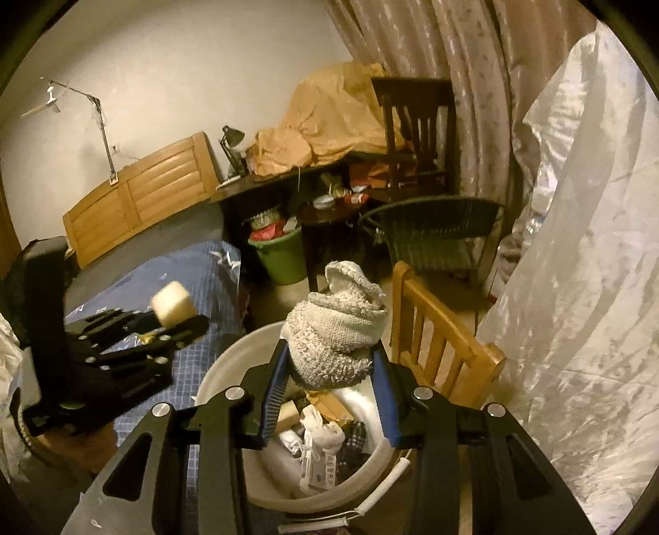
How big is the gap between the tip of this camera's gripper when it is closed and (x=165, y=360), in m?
0.117

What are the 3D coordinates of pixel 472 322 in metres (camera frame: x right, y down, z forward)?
(0.613, 0.181, 0.946)

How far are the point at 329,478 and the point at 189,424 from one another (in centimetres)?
34.4

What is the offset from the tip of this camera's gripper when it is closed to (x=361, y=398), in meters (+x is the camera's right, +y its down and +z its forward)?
(0.055, 0.167, 0.269)

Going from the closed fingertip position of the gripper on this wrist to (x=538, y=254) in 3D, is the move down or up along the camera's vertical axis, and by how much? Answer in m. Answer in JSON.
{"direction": "up", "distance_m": 0.069}

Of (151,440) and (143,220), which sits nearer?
(151,440)

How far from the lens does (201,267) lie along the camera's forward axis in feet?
2.289

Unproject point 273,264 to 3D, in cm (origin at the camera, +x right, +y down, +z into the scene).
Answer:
(-30.3, -9.0, 137.2)

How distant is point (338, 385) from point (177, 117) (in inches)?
84.03

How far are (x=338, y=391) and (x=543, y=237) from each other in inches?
15.79

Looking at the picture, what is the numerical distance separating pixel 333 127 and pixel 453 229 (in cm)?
99.3

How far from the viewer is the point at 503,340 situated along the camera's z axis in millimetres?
316

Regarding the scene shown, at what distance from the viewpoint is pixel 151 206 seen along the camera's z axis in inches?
60.43

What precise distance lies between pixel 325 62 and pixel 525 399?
91.79 inches

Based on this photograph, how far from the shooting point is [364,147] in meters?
1.079

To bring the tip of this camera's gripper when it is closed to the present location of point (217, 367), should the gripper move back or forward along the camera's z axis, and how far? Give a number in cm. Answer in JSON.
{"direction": "forward", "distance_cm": 19.0}

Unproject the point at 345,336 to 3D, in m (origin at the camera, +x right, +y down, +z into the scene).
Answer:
(0.007, 0.024, 0.105)

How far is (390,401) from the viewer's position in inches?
3.06

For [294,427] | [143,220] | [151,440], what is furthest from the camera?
[143,220]

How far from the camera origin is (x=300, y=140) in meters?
1.313

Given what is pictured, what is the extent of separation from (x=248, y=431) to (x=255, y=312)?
130.4 centimetres

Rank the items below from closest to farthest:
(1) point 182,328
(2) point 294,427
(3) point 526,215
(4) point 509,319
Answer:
(1) point 182,328
(4) point 509,319
(2) point 294,427
(3) point 526,215

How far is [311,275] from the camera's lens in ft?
4.162

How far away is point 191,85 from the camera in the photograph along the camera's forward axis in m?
1.274

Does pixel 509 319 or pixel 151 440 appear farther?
pixel 509 319

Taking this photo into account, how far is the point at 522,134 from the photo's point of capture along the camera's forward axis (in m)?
0.600

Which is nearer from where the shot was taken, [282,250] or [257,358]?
[257,358]
